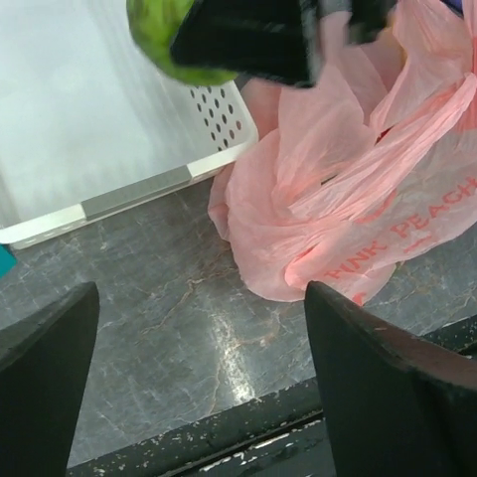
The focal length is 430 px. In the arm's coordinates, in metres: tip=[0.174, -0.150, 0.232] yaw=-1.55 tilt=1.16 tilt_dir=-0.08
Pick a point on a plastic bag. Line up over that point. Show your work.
Plastic bag: at (397, 149)
Where the gripper would land: (144, 331)
Offset right in the picture ≈ 0.124 m
Offset up in the picture ≈ 0.092 m
Picture right, in the arm's axes = (cos(yaw), sin(yaw)) = (cos(-1.55), sin(-1.55)) = (0.021, -1.000)
Picture up, in the arm's axes = (-sin(yaw), cos(yaw)) = (1.000, 0.021)
Move = offset right · picture right + offset up · picture up = 0.124 · (0.021, -1.000) + 0.092 · (1.000, 0.021) = (0.095, -0.122) m
New position = tip + move = (0.174, -0.150) + (0.095, -0.122) = (0.269, -0.272) m
Length of the move = √(0.095² + (-0.122)²) = 0.155 m
Lined up already (within 0.02 m)? 0.155 ≥ 0.02, so no
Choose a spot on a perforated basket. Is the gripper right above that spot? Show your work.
Perforated basket: at (76, 136)
Where the gripper would land: (144, 331)
Offset right in the picture ≈ -0.068 m
Offset up in the picture ≈ 0.166 m
Picture right, in the arm's axes = (cos(yaw), sin(yaw)) = (cos(-1.55), sin(-1.55)) = (0.021, -1.000)
Picture up, in the arm's axes = (-sin(yaw), cos(yaw)) = (1.000, 0.021)
Move = offset right · picture right + offset up · picture up = -0.068 · (0.021, -1.000) + 0.166 · (1.000, 0.021) = (0.165, 0.071) m
New position = tip + move = (0.174, -0.150) + (0.165, 0.071) = (0.339, -0.079) m
Length of the move = √(0.165² + 0.071²) = 0.180 m
Lined up (within 0.02 m)? 0.180 ≥ 0.02, so no
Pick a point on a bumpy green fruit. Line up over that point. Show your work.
Bumpy green fruit: at (152, 27)
Where the gripper would land: (144, 331)
Offset right in the picture ≈ -0.018 m
Offset up in the picture ≈ 0.133 m
Picture right, in the arm's axes = (cos(yaw), sin(yaw)) = (cos(-1.55), sin(-1.55)) = (0.021, -1.000)
Picture up, in the arm's axes = (-sin(yaw), cos(yaw)) = (1.000, 0.021)
Move = offset right · picture right + offset up · picture up = -0.018 · (0.021, -1.000) + 0.133 · (1.000, 0.021) = (0.133, 0.021) m
New position = tip + move = (0.174, -0.150) + (0.133, 0.021) = (0.307, -0.129) m
Length of the move = √(0.133² + 0.021²) = 0.135 m
Lined up already (within 0.02 m)? 0.135 ≥ 0.02, so no
